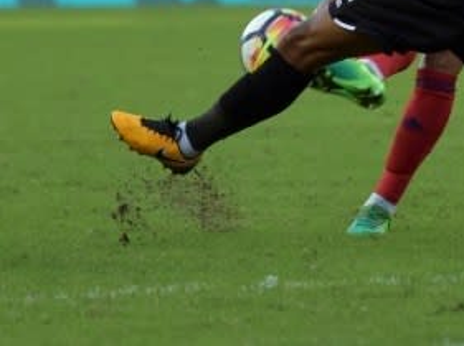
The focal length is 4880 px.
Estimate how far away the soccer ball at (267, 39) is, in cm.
1884.4
